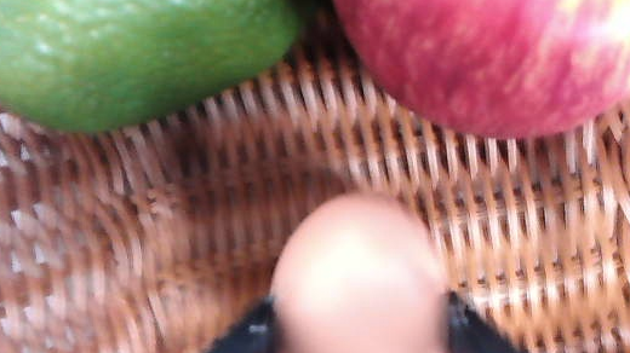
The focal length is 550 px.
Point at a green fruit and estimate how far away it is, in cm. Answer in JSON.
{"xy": [120, 5], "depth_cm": 9.4}
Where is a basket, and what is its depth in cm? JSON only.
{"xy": [122, 244], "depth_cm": 14.5}
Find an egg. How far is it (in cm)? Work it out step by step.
Pixel: (359, 284)
Opposite edges: (276, 321), (445, 321)
Apparent span = 445 - 276 = 169 px
Real span ≈ 3.4 cm
Distance from the camera = focal length · real span / apparent span = 550 · 3.4 / 169 = 11.1 cm
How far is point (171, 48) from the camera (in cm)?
10.3
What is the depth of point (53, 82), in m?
0.101
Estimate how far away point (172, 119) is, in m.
0.145
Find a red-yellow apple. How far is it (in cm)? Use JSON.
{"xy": [508, 12], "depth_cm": 7.3}
